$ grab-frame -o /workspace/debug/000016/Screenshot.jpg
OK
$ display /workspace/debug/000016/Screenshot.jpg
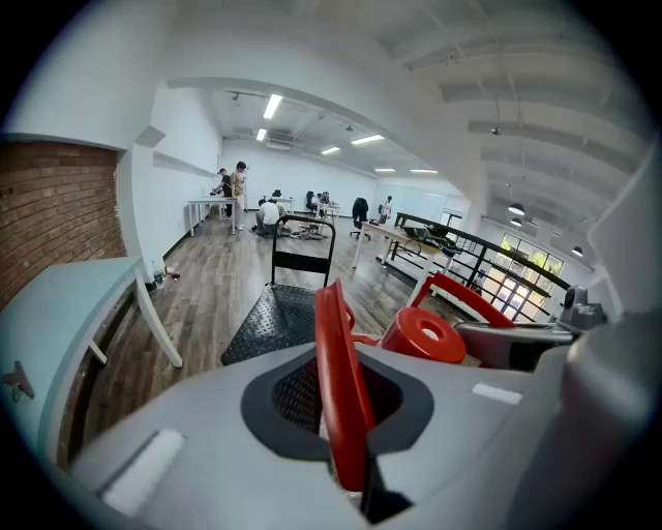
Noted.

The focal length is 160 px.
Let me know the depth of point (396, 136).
179 centimeters
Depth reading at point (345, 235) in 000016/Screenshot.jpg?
450 centimeters
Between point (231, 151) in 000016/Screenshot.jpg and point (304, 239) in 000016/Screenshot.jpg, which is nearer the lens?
Point (304, 239) in 000016/Screenshot.jpg
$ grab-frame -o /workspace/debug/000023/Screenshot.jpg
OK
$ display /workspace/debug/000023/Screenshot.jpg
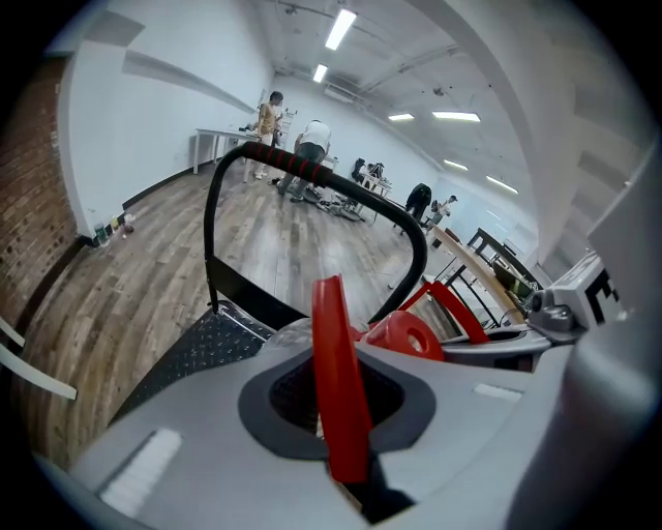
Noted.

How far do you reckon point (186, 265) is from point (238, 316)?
64 centimeters
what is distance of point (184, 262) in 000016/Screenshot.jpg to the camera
172 centimeters
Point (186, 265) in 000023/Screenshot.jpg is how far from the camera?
83 centimeters
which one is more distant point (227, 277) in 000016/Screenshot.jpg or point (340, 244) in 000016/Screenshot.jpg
Point (340, 244) in 000016/Screenshot.jpg
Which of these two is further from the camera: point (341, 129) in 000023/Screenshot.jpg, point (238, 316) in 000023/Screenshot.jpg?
Point (341, 129) in 000023/Screenshot.jpg
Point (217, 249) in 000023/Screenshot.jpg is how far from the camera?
104 centimeters
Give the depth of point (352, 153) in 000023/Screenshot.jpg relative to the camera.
502 centimeters
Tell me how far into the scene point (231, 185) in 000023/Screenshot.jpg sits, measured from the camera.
196 centimeters
